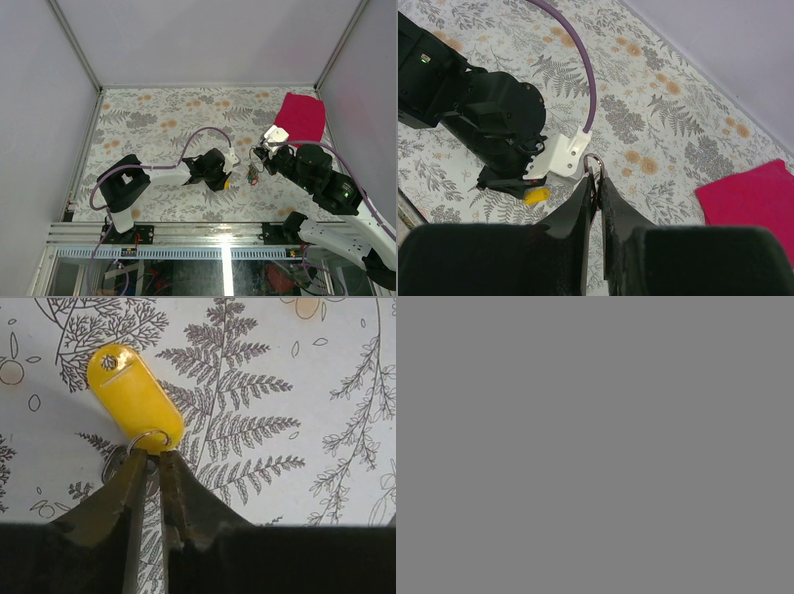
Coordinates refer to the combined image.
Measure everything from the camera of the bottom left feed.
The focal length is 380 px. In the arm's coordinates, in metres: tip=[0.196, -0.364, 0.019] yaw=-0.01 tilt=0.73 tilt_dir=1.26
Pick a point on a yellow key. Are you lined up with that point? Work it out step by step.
Yellow key: pixel (134, 399)
Where the gripper would land if lowered vertically: (146, 453)
Error right in the picture: about -0.006 m
Error up in the picture: about 0.023 m
Picture right, in the arm's axes = (cos(yaw), sin(yaw)) = (cos(-0.01), sin(-0.01)) = (1.000, -0.010)
Picture up, in the arm's axes = (-sin(yaw), cos(yaw)) = (0.010, 1.000)
Move = error right * picture right + error up * picture up = -0.006 * (1.000, -0.010) + 0.023 * (0.010, 1.000) = (-0.006, 0.023) m
Goal = tip + move = (0.196, -0.364) + (-0.006, 0.023) = (0.190, -0.341) m
Distance to move = sqrt((-0.006)^2 + 0.023^2) = 0.024 m
Lined up (within 0.02 m)? 0.024 >= 0.02, so no
